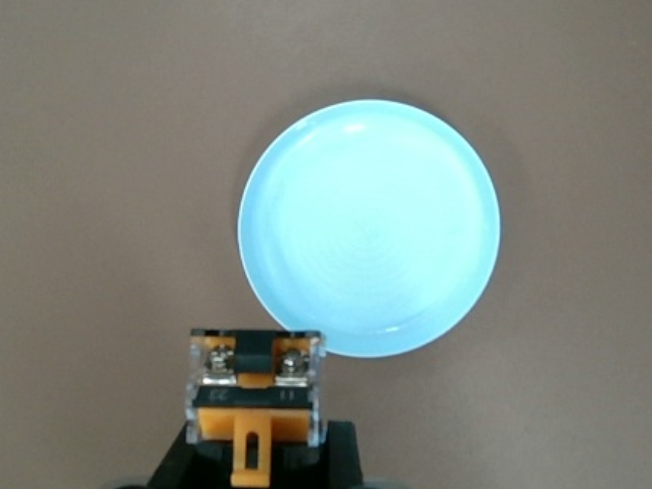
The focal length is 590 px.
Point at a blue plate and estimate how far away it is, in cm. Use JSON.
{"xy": [367, 218], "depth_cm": 43.3}
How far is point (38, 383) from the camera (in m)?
0.473
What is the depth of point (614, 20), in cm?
40.6
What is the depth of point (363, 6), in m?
0.411
